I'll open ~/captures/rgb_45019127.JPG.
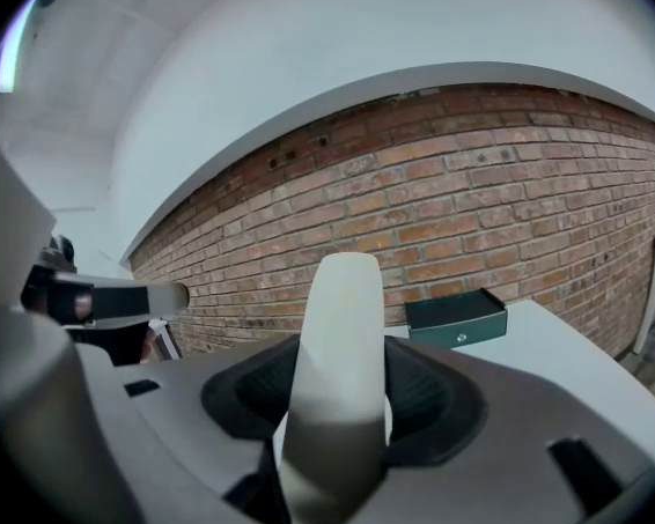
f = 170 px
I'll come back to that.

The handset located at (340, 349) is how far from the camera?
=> ~0.083 meters
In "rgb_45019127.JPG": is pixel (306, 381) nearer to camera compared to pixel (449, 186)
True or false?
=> true
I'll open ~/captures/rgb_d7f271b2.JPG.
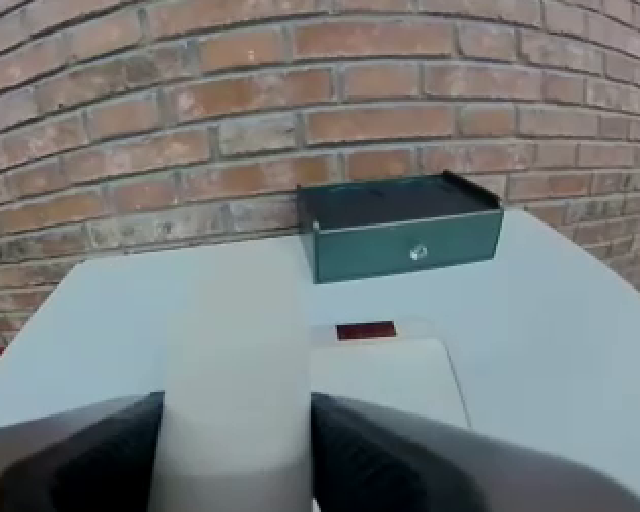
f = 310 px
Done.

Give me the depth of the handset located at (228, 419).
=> ~0.079 meters
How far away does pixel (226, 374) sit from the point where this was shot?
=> ~0.089 meters
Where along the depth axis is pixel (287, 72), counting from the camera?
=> ~0.374 meters
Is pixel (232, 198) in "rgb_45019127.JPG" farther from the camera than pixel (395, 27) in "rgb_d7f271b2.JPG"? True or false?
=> true
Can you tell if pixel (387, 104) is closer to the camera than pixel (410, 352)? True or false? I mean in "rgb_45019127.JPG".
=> false
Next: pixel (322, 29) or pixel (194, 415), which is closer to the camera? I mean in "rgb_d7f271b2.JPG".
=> pixel (194, 415)
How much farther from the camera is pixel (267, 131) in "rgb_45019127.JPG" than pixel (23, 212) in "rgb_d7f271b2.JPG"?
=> 0.079 meters
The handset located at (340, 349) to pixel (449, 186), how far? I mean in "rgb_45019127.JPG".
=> ~0.520 meters
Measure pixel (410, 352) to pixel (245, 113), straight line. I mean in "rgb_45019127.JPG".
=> ~0.659 meters
